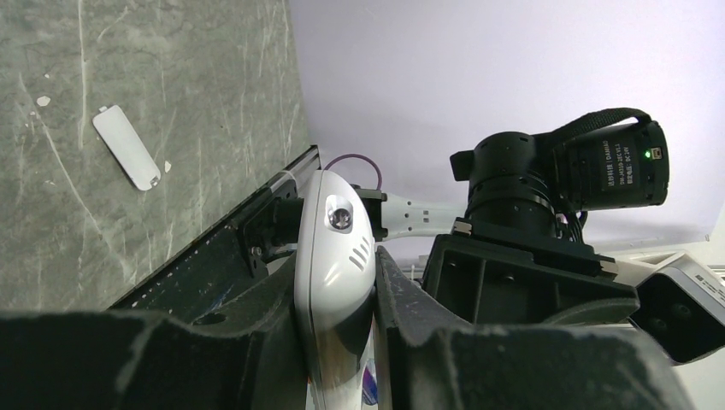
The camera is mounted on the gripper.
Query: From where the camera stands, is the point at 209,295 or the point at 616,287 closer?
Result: The point at 616,287.
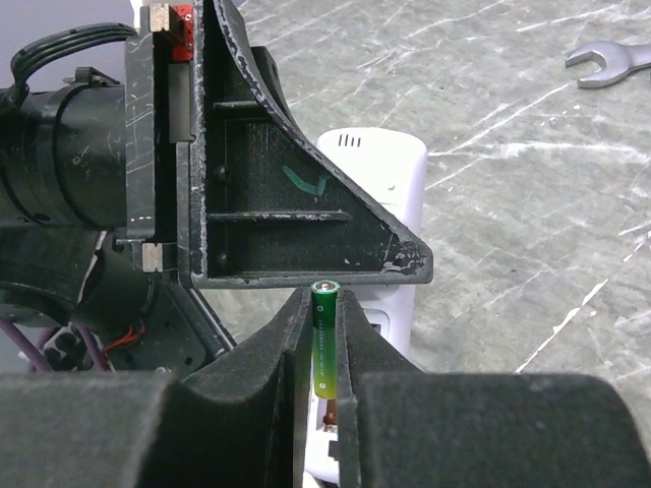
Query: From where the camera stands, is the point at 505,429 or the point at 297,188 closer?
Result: The point at 505,429.
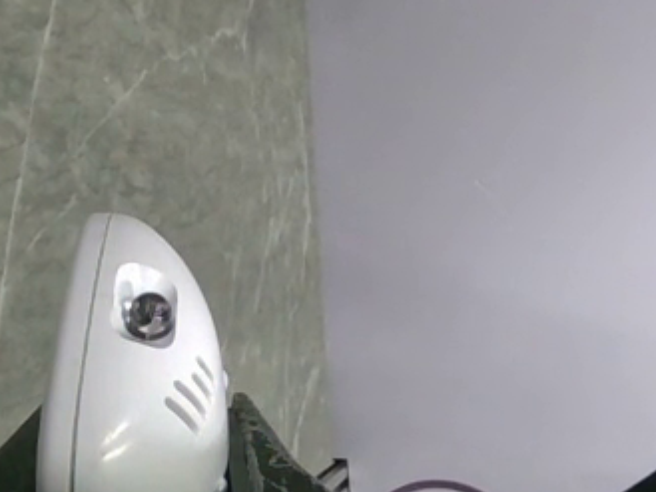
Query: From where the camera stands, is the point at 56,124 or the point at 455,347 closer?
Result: The point at 56,124.
